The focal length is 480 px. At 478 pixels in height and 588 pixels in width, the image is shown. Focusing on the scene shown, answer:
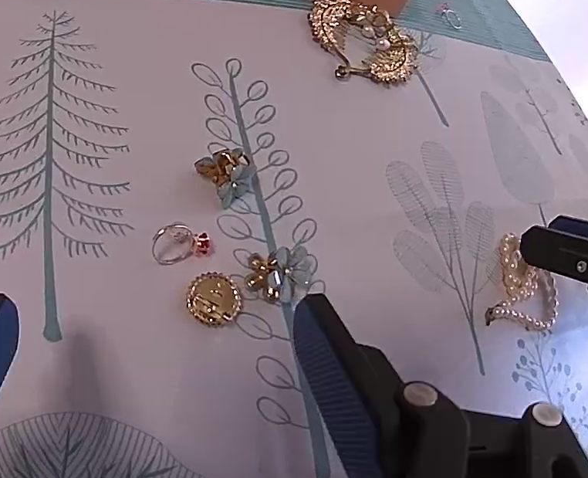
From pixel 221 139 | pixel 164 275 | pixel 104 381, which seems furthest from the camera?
pixel 221 139

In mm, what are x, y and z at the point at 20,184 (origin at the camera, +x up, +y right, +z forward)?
(18, -99, 151)

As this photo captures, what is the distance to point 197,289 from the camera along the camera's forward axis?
15.9cm

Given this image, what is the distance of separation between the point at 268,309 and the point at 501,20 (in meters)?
0.358

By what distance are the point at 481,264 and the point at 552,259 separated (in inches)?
1.49

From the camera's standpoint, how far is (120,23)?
0.202m

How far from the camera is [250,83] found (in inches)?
8.46

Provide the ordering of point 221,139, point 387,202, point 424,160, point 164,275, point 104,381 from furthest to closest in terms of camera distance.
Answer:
1. point 424,160
2. point 387,202
3. point 221,139
4. point 164,275
5. point 104,381

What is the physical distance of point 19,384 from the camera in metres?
0.126

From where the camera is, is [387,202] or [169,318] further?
[387,202]

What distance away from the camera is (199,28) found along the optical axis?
22.0 centimetres

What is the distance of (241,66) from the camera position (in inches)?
8.59

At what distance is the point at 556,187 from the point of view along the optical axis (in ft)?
0.930

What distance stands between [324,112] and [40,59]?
0.136 m

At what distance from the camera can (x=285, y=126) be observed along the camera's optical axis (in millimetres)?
212

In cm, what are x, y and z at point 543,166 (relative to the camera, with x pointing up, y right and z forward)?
(4.0, 17.2, 28.7)

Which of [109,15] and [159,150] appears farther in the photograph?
[109,15]

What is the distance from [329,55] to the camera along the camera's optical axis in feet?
0.810

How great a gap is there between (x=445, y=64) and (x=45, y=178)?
0.835 feet

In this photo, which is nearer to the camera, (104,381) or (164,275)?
(104,381)

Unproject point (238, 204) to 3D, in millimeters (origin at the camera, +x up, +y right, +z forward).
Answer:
(14, -22, 185)

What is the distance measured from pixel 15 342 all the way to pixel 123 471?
0.187 feet

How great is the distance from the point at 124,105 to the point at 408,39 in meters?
0.181
